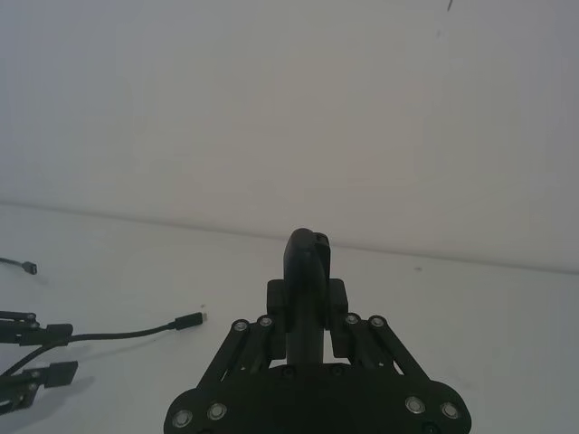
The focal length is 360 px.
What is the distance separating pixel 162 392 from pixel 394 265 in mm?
357

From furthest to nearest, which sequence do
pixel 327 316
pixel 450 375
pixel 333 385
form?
pixel 450 375, pixel 327 316, pixel 333 385

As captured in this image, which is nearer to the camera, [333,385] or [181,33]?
[333,385]

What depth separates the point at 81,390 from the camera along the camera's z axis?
13.05 inches

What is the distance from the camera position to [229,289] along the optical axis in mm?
471

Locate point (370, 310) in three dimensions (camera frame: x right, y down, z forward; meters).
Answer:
(0.099, 0.118, 0.446)

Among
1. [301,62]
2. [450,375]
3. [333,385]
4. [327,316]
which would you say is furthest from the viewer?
[301,62]

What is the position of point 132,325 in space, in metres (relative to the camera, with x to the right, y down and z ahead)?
(-0.182, 0.125, 0.405)

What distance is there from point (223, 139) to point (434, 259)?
38.4 centimetres

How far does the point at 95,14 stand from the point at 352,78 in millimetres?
372

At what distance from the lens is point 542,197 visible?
1.730 feet

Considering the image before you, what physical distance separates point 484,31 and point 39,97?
25.83 inches

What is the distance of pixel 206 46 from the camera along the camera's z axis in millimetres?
498

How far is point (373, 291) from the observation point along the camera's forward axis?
48.0cm

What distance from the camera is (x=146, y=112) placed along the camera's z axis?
1.823 ft

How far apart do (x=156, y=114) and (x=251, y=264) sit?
278 mm

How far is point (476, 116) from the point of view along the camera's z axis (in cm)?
49.0

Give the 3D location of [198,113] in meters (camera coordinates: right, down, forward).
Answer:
(-0.143, -0.160, 0.546)

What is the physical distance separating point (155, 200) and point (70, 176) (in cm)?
15.9

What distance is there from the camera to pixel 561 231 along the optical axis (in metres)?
0.548

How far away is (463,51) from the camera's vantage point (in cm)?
45.5

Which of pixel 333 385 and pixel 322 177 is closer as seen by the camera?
pixel 333 385

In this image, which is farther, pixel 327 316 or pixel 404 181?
pixel 404 181
